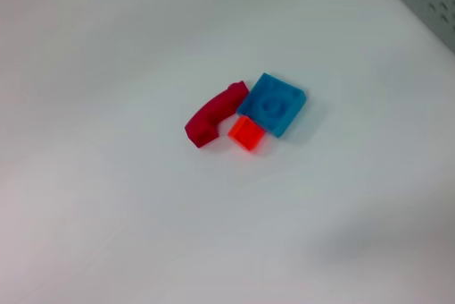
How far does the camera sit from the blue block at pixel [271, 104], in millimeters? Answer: 336 millimeters
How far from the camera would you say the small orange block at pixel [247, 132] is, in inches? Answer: 13.0 inches
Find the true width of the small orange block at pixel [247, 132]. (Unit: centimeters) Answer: 1.9 centimeters
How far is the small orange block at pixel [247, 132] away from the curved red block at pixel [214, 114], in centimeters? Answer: 2.8 centimeters
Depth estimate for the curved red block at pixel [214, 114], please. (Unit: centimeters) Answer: 34.5 centimeters
